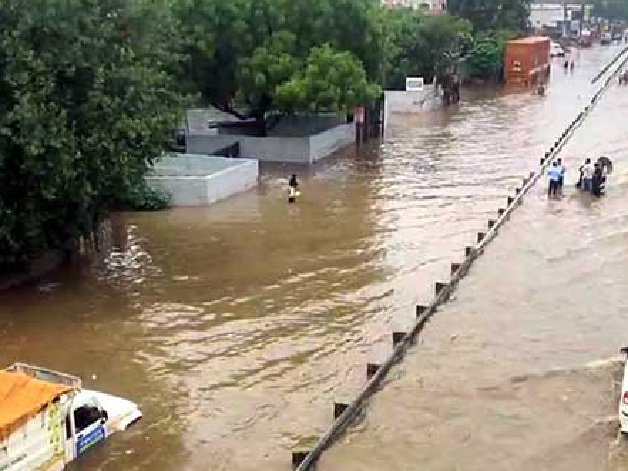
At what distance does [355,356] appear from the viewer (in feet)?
57.8

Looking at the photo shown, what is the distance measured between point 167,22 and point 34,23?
5.05m

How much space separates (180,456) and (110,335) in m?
5.46

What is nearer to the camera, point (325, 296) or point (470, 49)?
point (325, 296)

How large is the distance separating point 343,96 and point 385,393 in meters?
23.2

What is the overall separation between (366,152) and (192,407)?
28319 millimetres

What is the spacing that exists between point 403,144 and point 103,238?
22743 millimetres

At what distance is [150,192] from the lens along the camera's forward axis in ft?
98.3

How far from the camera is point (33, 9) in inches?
793

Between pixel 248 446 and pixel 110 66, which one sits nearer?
pixel 248 446

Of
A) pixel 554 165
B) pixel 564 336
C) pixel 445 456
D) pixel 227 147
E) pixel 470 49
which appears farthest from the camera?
pixel 470 49

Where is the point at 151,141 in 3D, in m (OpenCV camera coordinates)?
(-3.89, -2.26, 22.95)

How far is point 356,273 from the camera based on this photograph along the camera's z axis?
22962 millimetres

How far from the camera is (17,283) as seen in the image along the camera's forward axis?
71.9ft

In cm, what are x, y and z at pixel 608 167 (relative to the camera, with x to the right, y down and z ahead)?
(1108, -257, 3493)

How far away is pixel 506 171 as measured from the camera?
124 feet

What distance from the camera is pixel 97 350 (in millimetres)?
17930

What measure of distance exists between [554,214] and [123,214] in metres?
13.3

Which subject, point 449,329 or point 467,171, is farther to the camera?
point 467,171

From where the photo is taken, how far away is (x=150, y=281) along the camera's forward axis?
879 inches

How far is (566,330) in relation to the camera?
18.6 metres

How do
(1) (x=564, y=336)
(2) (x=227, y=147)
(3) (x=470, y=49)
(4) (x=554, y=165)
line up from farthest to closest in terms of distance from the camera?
(3) (x=470, y=49) → (2) (x=227, y=147) → (4) (x=554, y=165) → (1) (x=564, y=336)

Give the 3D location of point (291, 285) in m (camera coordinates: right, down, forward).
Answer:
(-0.52, 1.15, 21.88)
